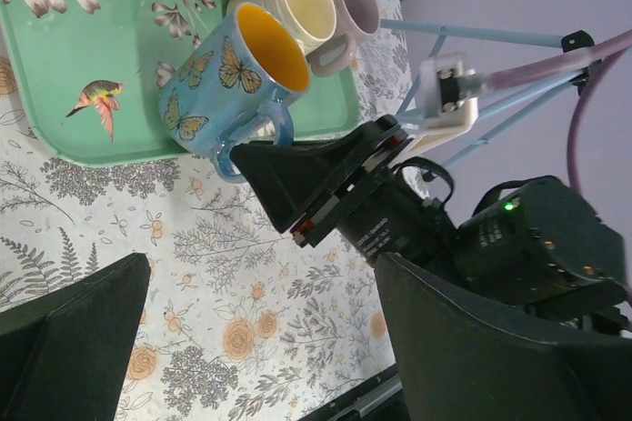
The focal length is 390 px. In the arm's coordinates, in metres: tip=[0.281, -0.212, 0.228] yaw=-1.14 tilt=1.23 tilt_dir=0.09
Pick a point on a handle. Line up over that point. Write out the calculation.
Handle: pixel (272, 109)
Going straight down, the gripper lands at: (75, 273)
Offset right in the picture ≈ 0.088 m
Offset up in the picture ≈ 0.121 m
Picture right, in the arm's axes = (cos(yaw), sin(yaw)) = (cos(-1.14), sin(-1.14)) = (0.418, -0.909)
Picture up, in the arm's axes = (-sin(yaw), cos(yaw)) = (0.909, 0.418)
Move = offset right · picture right + offset up · picture up = 0.088 · (0.418, -0.909) + 0.121 · (0.909, 0.418) = (0.147, -0.029) m
Goal = tip + move = (0.281, -0.212) + (0.147, -0.029) = (0.428, -0.241) m
Distance to move = √(0.147² + (-0.029)²) = 0.150 m
Lined up to begin with (within 0.02 m)? 0.150 ≥ 0.02, so no
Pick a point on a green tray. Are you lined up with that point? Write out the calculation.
Green tray: pixel (74, 47)
Going straight down, the gripper lands at: (75, 273)
Offset right in the picture ≈ -0.023 m
Offset up in the picture ≈ 0.184 m
Picture right, in the arm's axes = (cos(yaw), sin(yaw)) = (cos(-1.14), sin(-1.14)) = (0.418, -0.909)
Picture up, in the arm's axes = (-sin(yaw), cos(yaw)) = (0.909, 0.418)
Move = offset right · picture right + offset up · picture up = -0.023 · (0.418, -0.909) + 0.184 · (0.909, 0.418) = (0.158, 0.098) m
Goal = tip + move = (0.281, -0.212) + (0.158, 0.098) = (0.439, -0.114) m
Distance to move = √(0.158² + 0.098²) = 0.186 m
Lined up (within 0.02 m)? 0.186 ≥ 0.02, so no
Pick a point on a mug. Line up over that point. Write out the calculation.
Mug: pixel (243, 77)
Going straight down, the gripper lands at: (75, 273)
Offset right in the picture ≈ 0.064 m
Offset up in the picture ≈ 0.142 m
Picture right, in the arm's axes = (cos(yaw), sin(yaw)) = (cos(-1.14), sin(-1.14)) = (0.418, -0.909)
Picture up, in the arm's axes = (-sin(yaw), cos(yaw)) = (0.909, 0.418)
Move = offset right · picture right + offset up · picture up = 0.064 · (0.418, -0.909) + 0.142 · (0.909, 0.418) = (0.156, 0.001) m
Goal = tip + move = (0.281, -0.212) + (0.156, 0.001) = (0.437, -0.211) m
Distance to move = √(0.156² + 0.001²) = 0.156 m
Lined up to begin with (within 0.02 m)? 0.156 ≥ 0.02, so no
